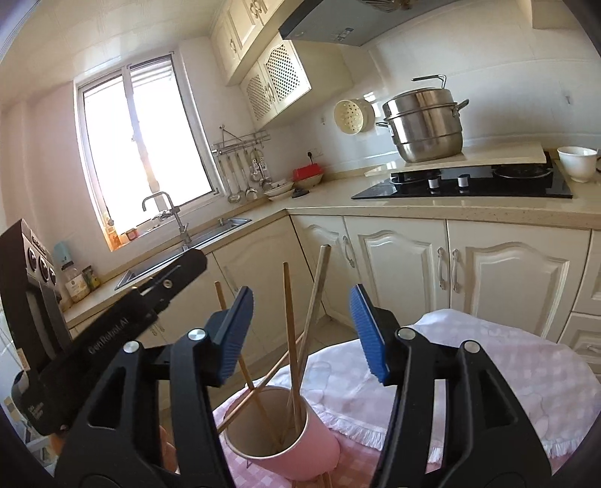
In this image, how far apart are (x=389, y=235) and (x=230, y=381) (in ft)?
3.804

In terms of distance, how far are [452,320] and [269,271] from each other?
95.9 cm

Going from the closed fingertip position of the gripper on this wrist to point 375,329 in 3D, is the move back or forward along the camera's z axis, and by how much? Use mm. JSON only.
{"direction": "back", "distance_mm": 44}

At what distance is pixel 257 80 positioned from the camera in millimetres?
1316

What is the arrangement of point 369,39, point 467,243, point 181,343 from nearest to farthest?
point 181,343 < point 467,243 < point 369,39

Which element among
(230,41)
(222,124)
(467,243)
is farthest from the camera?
(222,124)

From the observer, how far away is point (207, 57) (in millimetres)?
1347

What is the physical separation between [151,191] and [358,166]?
142.9 centimetres

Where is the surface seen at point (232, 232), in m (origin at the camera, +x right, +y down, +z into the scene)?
(-0.327, 0.005, 1.045)

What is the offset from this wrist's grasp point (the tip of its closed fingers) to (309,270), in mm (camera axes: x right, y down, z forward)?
(37, 181, 1151)

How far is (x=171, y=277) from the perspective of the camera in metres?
0.125

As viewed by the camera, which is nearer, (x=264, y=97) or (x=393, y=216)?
(x=393, y=216)

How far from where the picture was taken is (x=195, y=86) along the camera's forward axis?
1351 millimetres

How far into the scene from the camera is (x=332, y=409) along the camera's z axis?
221mm

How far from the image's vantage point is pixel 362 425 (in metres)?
0.186

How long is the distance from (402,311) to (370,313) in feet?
2.714

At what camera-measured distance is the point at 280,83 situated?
3.830 feet

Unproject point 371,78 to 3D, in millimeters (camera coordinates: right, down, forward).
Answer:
(373, -828, 1017)

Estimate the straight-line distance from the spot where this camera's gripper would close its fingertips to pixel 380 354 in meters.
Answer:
0.063

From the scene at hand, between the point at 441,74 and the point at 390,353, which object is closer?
the point at 390,353

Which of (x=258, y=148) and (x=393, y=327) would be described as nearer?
(x=393, y=327)

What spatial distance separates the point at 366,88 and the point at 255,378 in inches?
68.17

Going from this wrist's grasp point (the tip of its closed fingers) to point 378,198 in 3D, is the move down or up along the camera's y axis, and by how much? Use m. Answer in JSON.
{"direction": "up", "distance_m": 0.151}

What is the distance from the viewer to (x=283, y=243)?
3.881ft

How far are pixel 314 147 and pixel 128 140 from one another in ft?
4.661

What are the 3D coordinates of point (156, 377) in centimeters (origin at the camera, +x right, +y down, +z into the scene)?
(-5.5, 5.5, 6.1)

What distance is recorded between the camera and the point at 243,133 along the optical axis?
1.586 m
